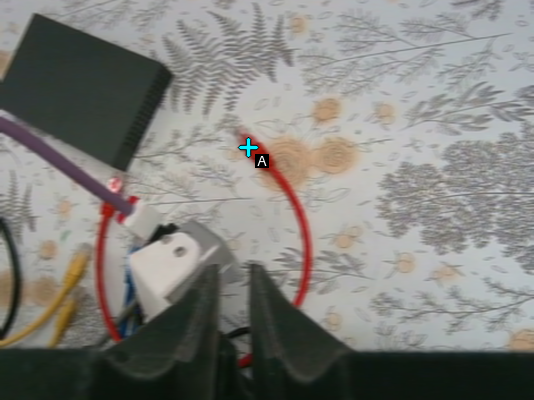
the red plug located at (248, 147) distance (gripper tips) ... 23.5 centimeters
